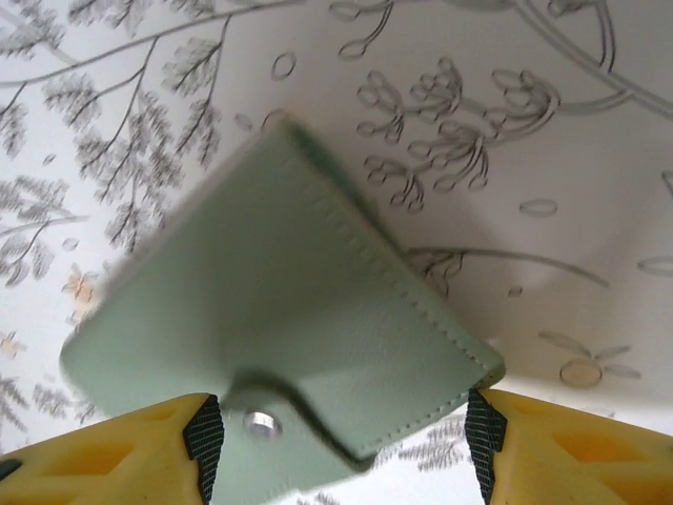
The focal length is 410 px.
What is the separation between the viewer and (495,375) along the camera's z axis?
0.086 m

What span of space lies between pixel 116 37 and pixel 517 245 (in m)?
0.106

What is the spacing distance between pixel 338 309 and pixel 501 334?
41mm

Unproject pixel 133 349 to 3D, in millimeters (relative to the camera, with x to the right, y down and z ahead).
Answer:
(-53, 25, 105)

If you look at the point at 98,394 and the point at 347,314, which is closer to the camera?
the point at 347,314

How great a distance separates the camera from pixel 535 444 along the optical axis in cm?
6.5

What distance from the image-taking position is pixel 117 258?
12.8cm

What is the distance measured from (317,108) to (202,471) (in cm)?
7.9

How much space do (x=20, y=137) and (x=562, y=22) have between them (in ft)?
0.472

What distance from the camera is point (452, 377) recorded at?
86 millimetres

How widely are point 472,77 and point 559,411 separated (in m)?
0.065

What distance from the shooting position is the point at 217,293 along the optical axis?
0.091 m

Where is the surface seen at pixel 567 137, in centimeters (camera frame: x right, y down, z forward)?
(4.3, -2.2, 7.7)

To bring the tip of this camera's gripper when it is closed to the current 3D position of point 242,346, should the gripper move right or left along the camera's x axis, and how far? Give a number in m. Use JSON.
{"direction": "left", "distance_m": 0.023}

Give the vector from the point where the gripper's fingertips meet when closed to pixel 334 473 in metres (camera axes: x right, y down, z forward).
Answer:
(-0.002, 0.020, 0.008)

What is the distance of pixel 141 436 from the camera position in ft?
0.229

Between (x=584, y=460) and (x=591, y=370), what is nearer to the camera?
(x=584, y=460)

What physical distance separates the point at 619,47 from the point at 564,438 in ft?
0.222

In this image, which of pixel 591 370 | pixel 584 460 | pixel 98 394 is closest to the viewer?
pixel 584 460

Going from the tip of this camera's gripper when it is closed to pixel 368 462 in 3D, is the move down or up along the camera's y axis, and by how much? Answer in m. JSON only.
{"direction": "down", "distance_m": 0.018}

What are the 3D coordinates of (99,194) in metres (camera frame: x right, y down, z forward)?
(-0.071, -0.017, 0.120)

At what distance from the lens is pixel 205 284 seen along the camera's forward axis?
3.59 inches

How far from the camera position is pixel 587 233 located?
0.082 metres

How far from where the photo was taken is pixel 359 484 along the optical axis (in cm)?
13.2

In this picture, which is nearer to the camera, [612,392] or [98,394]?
[612,392]

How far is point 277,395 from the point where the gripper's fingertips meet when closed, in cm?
1.6

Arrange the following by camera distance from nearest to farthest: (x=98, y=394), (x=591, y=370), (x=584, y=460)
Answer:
(x=584, y=460) → (x=591, y=370) → (x=98, y=394)
